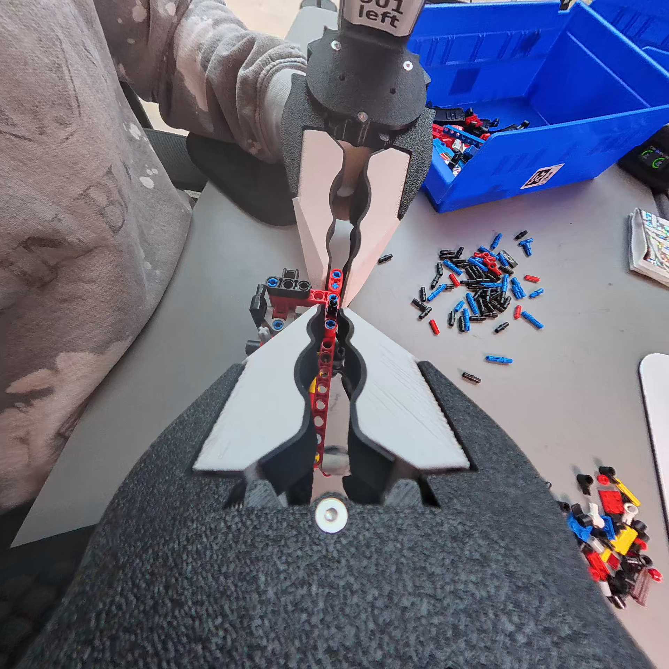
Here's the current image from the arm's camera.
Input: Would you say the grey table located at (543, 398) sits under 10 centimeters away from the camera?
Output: nope
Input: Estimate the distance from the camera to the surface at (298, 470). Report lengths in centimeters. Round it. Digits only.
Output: 7
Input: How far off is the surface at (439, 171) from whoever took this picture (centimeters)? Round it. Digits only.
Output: 29
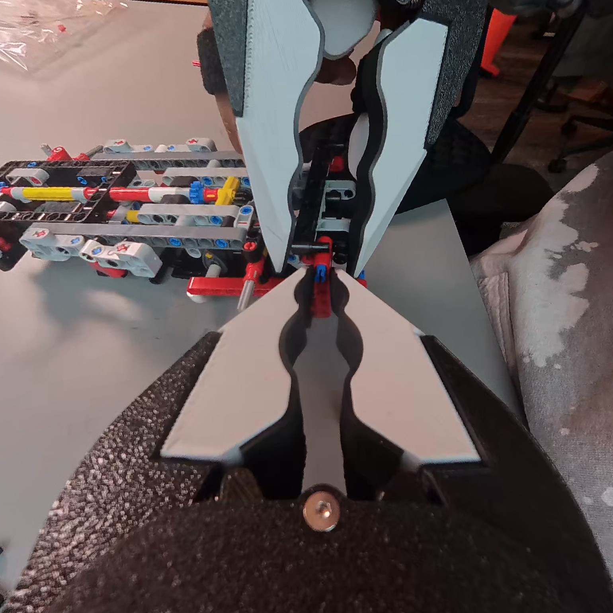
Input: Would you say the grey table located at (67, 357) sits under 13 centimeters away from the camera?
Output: nope
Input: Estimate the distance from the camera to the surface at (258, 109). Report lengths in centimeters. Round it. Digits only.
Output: 12
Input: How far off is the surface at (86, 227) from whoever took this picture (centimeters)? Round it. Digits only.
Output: 17
